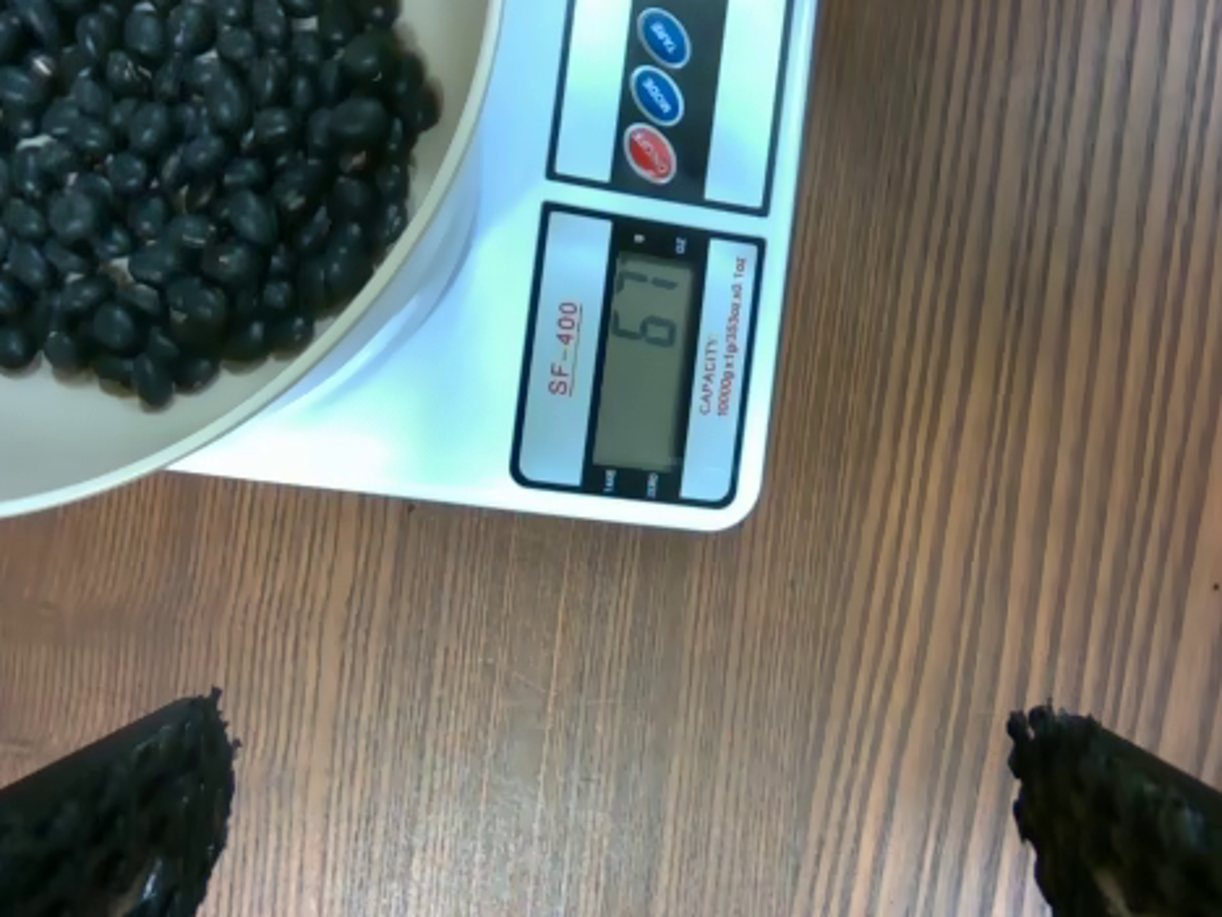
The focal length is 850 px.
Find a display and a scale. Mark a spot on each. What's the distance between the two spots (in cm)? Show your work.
Display: at (646, 364), depth ≈ 20.5 cm
Scale: at (552, 390), depth ≈ 20.1 cm
Offset in the image plane ≈ 2.3 cm
Depth offset = 20.5 − 20.1 = 0.4 cm
Total distance = √(offset in the image plane² + depth offset²) = √(2.3² + 0.4²) = 2.3 cm
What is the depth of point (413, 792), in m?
0.220
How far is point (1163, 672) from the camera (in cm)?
22.9
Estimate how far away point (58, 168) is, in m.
0.167
